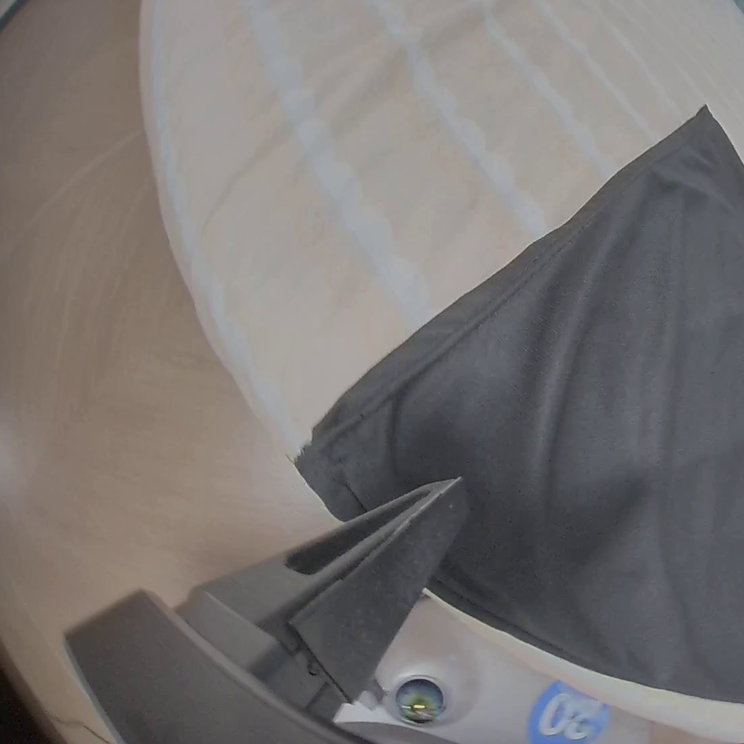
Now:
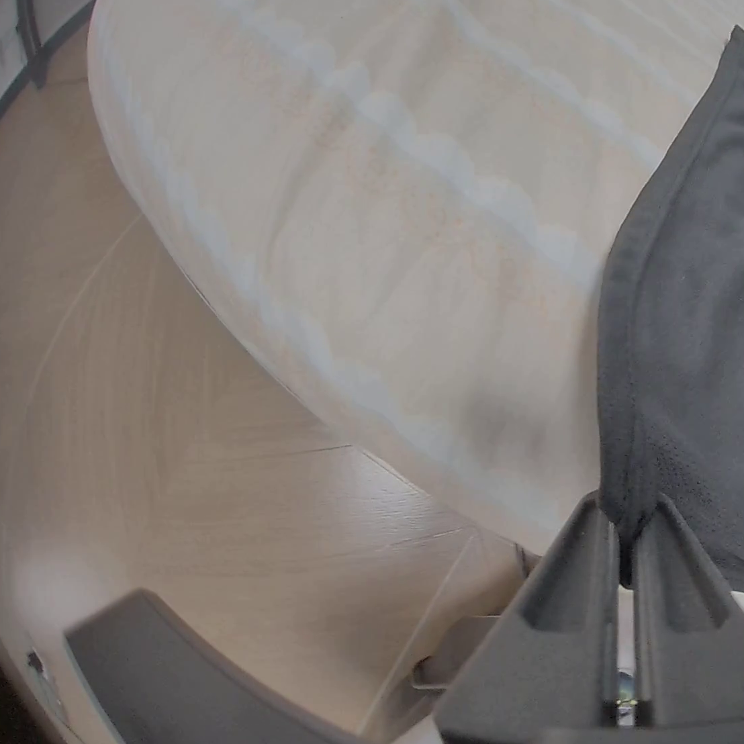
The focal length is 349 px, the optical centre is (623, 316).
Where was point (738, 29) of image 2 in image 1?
[704, 110]
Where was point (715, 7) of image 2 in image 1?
[699, 84]
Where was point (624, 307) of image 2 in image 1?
[431, 336]
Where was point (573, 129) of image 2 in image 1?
[461, 179]
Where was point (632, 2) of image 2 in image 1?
[600, 66]
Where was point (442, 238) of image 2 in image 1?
[314, 248]
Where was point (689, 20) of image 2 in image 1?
[656, 92]
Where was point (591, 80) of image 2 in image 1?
[505, 137]
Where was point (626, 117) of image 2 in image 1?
[521, 175]
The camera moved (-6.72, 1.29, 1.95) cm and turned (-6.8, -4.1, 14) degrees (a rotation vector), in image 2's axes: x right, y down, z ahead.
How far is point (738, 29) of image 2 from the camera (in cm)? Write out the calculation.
Same point in image 1: (704, 110)
Lens distortion: too large to triangulate
Estimated depth ≈ 29.1 cm
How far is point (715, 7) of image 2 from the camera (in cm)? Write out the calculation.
Same point in image 1: (699, 84)
Lens distortion: too large to triangulate
Estimated depth ≈ 33.2 cm
